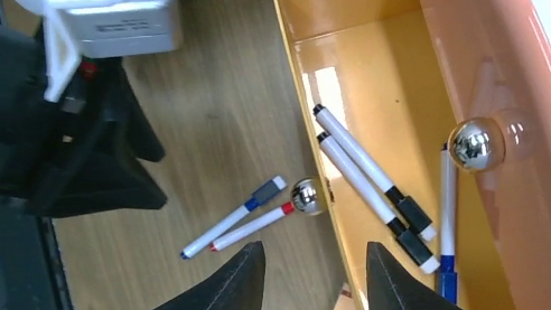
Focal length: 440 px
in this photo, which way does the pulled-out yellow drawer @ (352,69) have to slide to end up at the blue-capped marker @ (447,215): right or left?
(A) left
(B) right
B
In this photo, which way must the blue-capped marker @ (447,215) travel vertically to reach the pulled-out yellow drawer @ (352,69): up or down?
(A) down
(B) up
B
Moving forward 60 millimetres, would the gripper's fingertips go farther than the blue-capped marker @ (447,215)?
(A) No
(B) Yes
A
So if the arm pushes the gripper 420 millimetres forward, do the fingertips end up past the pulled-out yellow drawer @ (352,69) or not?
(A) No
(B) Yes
B
